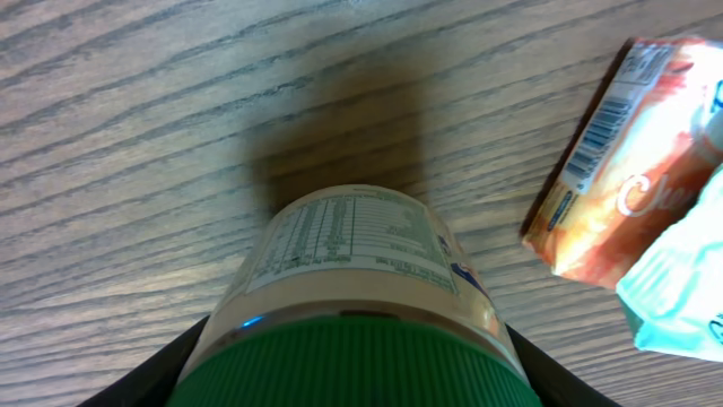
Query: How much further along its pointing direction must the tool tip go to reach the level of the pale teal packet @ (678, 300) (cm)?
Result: 1.0 centimetres.
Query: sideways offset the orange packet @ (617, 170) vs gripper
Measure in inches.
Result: Right: 3.0 inches.
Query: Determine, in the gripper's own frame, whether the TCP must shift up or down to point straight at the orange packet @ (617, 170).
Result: Up.
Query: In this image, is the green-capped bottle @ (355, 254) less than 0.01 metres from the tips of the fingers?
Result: No.
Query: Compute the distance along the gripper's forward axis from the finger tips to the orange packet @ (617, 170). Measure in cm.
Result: 3.1 centimetres.
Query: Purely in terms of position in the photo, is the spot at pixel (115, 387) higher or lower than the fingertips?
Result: Lower.
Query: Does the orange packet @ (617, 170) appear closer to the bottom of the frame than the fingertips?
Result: No.
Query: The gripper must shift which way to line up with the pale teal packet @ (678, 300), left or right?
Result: Right.
